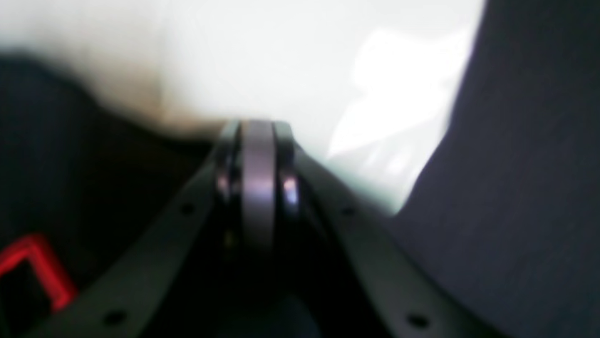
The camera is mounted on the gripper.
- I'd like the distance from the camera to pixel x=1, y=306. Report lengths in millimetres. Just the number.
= 145
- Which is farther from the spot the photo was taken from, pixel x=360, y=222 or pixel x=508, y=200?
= pixel x=508, y=200
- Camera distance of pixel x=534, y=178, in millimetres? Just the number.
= 145
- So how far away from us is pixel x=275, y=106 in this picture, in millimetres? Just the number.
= 134
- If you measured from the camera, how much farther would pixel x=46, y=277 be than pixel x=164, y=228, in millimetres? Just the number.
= 88
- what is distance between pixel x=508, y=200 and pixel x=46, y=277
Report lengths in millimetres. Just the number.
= 190
